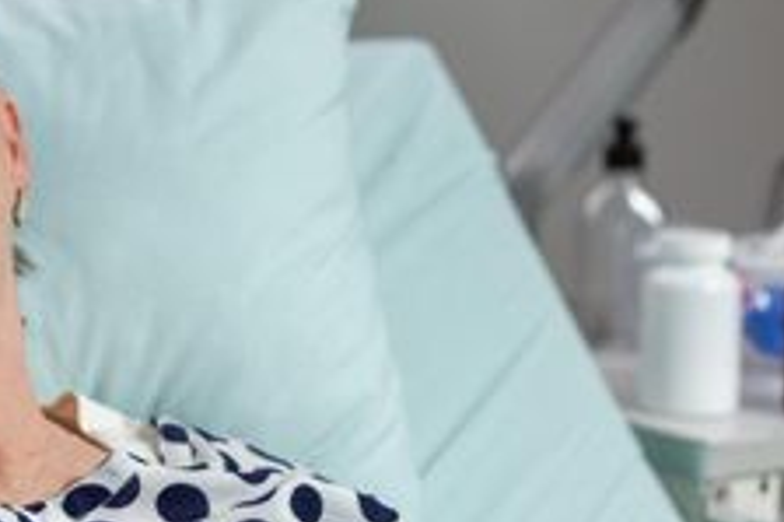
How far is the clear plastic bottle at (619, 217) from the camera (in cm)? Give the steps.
Endpoints: (639, 125), (584, 333)
Real span ≈ 20.8 cm
Span in the image = √((639 − 584)² + (333 − 125)²) = 215 px
Focal length ≈ 2270 px
Depth = focal length × real span / span in the image = 2270 × 20.8 / 215 = 219.6 cm
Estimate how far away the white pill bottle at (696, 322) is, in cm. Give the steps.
Endpoints: (695, 227), (690, 419)
Real span ≈ 15.8 cm
Span in the image = √((695 − 690)² + (419 − 227)²) = 192 px
Depth = focal length × real span / span in the image = 2270 × 15.8 / 192 = 186.8 cm
